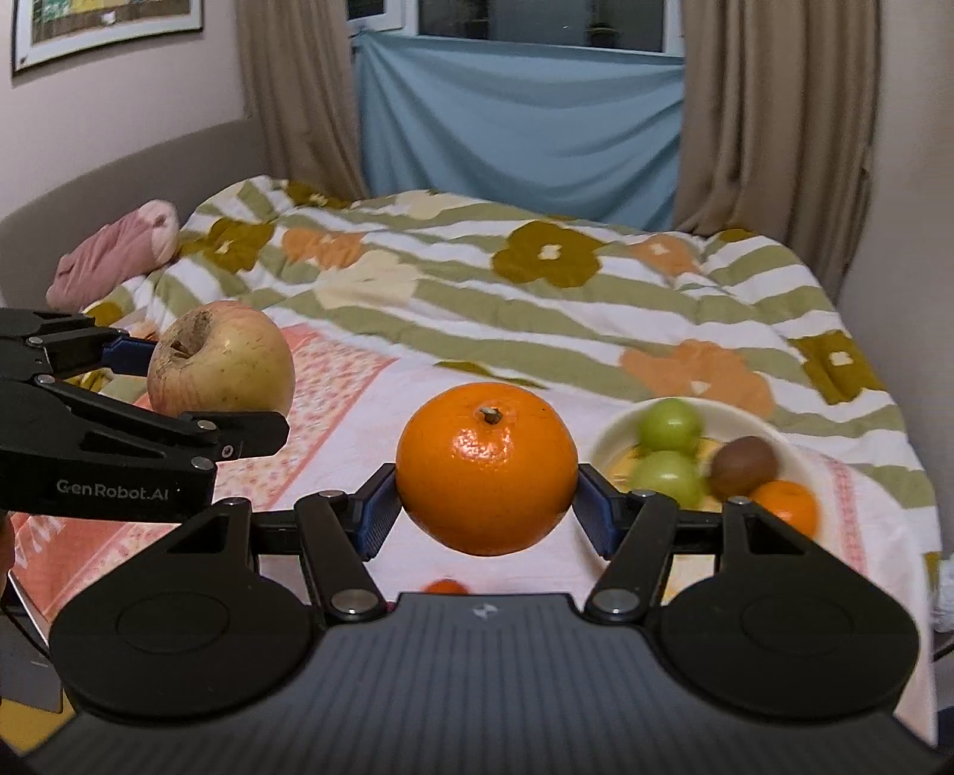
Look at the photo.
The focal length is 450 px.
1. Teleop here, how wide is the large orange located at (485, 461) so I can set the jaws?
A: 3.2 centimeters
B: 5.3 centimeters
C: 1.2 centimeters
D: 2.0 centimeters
B
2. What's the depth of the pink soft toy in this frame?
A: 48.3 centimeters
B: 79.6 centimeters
B
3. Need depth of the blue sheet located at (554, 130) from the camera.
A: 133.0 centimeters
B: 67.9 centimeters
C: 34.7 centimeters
A
